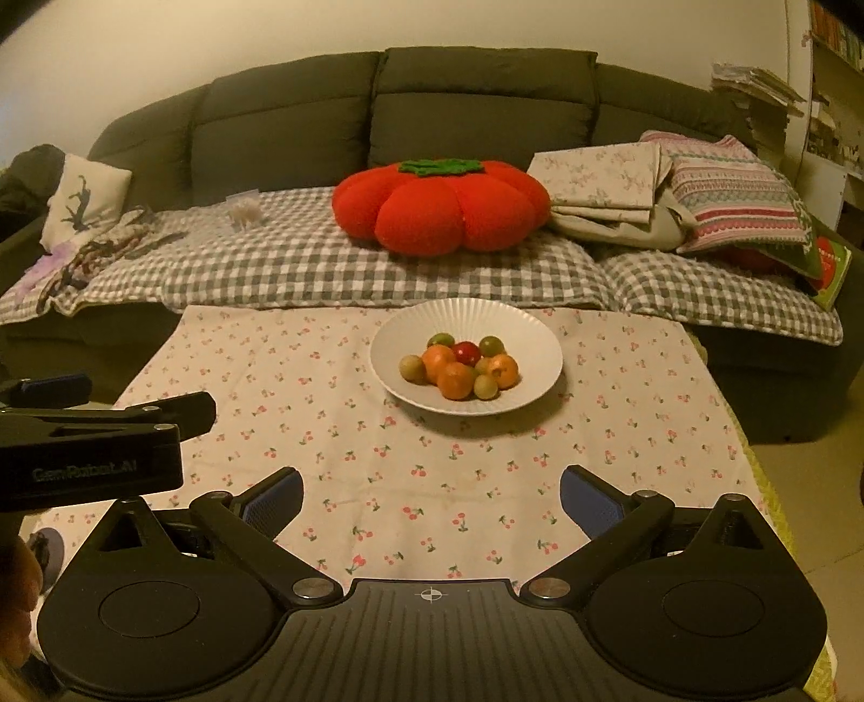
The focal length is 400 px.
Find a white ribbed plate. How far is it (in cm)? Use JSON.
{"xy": [466, 318], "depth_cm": 51.1}
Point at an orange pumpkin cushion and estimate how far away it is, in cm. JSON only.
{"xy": [421, 208], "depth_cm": 52.9}
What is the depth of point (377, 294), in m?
0.57
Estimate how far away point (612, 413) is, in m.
0.41
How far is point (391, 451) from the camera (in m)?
0.38
